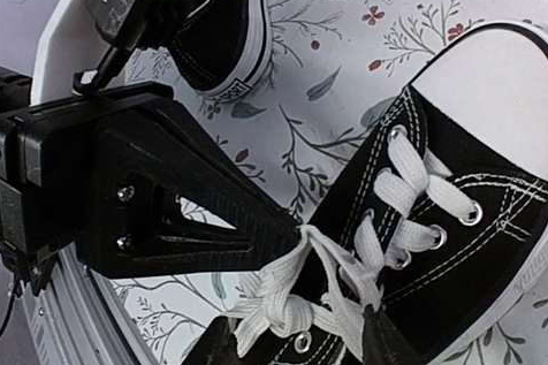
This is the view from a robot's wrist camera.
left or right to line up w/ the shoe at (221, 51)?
left
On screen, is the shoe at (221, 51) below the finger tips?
no
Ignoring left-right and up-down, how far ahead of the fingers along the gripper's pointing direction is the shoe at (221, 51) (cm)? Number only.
18.0
